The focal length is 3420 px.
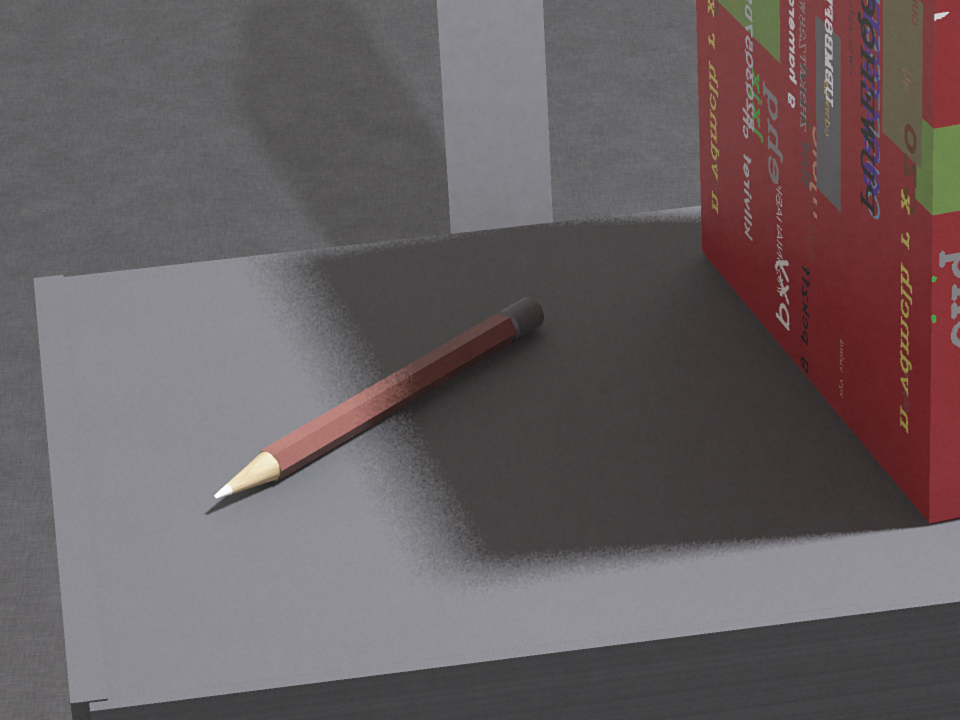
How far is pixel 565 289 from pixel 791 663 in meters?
0.181

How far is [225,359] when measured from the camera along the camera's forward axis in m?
0.900

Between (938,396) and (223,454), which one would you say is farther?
(223,454)

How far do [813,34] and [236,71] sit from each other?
13.213 feet

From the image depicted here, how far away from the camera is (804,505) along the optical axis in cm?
81.6

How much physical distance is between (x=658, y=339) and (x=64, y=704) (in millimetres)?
2549

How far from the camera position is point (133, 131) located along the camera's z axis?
4.644 meters

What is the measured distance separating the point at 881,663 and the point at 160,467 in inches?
7.47

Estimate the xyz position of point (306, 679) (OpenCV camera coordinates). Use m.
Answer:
(-0.039, 0.071, 0.759)

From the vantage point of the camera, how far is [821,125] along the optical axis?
0.829 metres

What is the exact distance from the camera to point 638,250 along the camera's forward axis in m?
0.946

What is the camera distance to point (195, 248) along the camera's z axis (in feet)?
14.117

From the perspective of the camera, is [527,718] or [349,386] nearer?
[527,718]

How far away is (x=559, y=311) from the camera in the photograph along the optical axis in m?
0.915

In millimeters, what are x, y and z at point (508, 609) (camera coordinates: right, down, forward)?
(7, 57, 781)

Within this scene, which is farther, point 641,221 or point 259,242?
point 259,242

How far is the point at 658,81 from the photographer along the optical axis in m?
4.705
